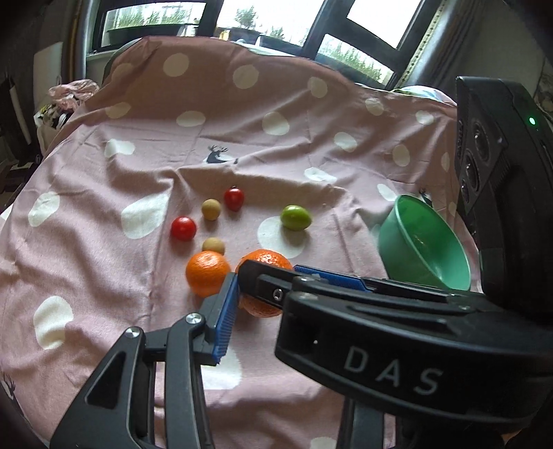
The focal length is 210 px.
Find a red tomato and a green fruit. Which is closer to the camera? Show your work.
Red tomato: pixel (183, 228), depth ≈ 22.2 cm
Green fruit: pixel (294, 217), depth ≈ 28.1 cm
Compare the depths: 22.2 < 28.1
Closer to the camera: red tomato
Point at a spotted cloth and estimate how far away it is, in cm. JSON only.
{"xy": [187, 119], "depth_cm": 40.3}
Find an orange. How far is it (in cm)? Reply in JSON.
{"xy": [208, 268], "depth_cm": 18.3}
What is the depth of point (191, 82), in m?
0.40
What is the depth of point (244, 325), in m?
0.19
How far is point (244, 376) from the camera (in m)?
0.16
